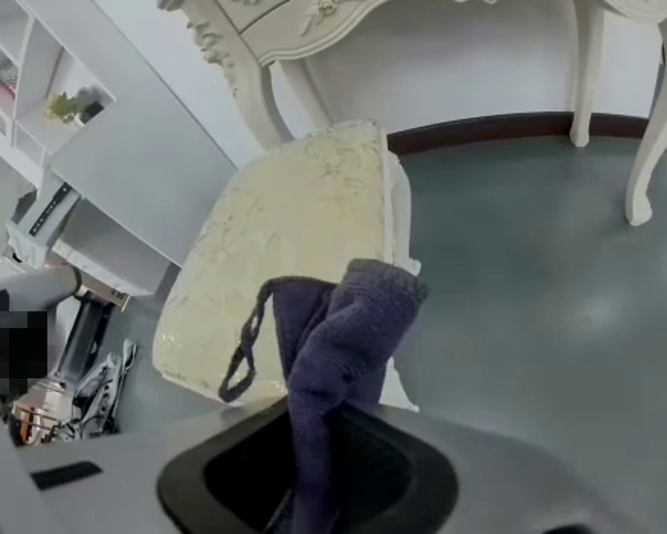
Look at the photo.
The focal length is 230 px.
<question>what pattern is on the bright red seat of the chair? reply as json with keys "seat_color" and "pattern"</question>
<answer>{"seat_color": "cream, not bright red", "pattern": "floral"}</answer>
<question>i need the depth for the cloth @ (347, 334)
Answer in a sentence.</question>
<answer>The distance from the camera to the cloth @ (347, 334) is 93 millimeters.</answer>
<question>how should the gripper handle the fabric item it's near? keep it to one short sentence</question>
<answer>pinch a thick fold of it firmly and lift slowly so the loop doesn't snag on anything.</answer>
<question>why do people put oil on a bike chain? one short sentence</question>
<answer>oil cuts friction and helps keep the chain from wearing out and rusting.</answer>
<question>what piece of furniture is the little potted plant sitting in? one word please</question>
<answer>shelf</answer>
